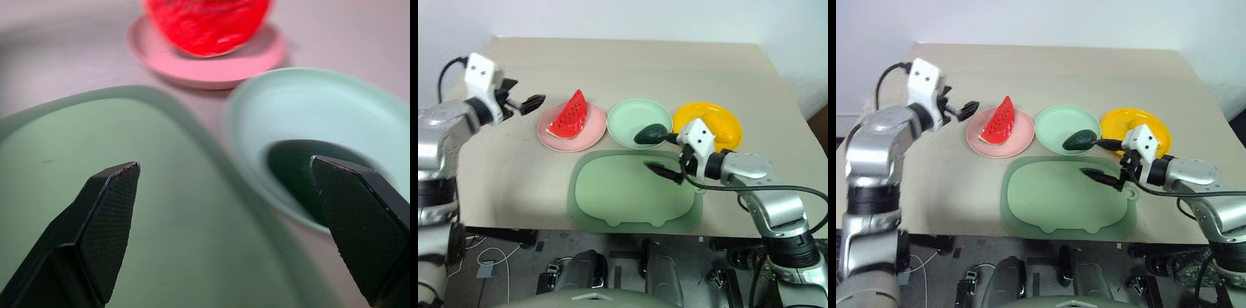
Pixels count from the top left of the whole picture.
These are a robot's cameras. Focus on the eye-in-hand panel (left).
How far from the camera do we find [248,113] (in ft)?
0.80

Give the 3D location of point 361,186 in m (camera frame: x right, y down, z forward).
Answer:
(0.045, 0.009, 0.071)

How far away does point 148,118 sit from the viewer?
9.39 inches

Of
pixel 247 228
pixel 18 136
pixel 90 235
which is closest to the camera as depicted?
pixel 90 235

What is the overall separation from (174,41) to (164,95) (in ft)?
0.25

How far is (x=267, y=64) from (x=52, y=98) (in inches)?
9.57

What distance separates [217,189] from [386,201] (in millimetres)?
134

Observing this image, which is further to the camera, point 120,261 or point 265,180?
point 265,180

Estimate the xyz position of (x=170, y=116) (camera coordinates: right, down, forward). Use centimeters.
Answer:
(-3.0, -3.6, 24.2)

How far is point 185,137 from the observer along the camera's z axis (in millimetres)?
226

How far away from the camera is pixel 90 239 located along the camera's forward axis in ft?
0.20

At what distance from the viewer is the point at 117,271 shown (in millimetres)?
76

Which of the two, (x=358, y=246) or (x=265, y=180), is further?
(x=265, y=180)

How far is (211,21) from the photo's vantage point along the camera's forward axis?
0.929 feet

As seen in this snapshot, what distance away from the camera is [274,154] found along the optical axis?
0.21 meters

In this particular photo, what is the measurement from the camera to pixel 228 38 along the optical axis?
0.961 ft

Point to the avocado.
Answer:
(301,169)

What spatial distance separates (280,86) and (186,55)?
126 millimetres
